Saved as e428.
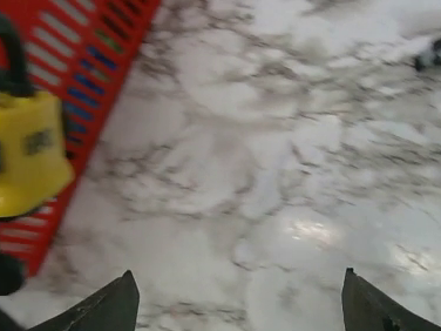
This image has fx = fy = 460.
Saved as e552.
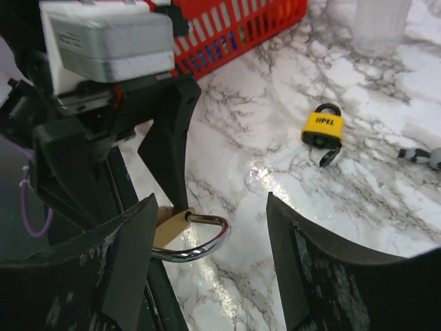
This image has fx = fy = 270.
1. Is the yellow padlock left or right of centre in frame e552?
right
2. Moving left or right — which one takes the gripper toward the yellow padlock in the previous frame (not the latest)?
left
